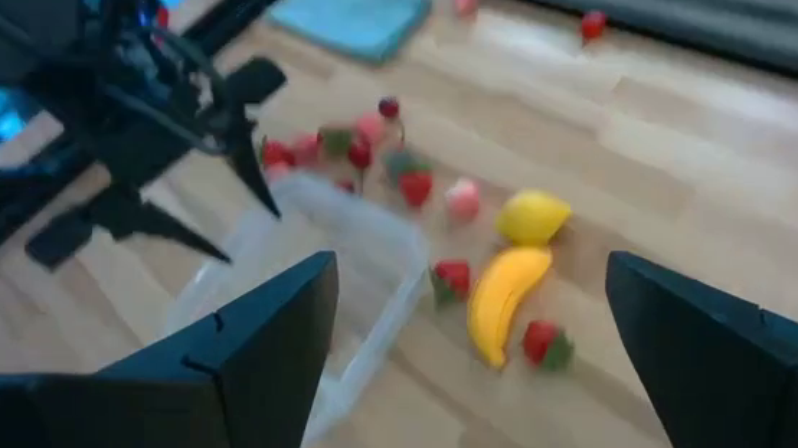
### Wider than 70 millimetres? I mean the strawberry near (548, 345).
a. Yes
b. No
b

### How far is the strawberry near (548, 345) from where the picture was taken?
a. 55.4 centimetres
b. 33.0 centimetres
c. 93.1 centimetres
b

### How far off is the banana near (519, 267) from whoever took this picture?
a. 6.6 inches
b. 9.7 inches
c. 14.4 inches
c

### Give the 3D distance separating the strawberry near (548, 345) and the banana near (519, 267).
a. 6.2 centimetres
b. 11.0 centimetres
a

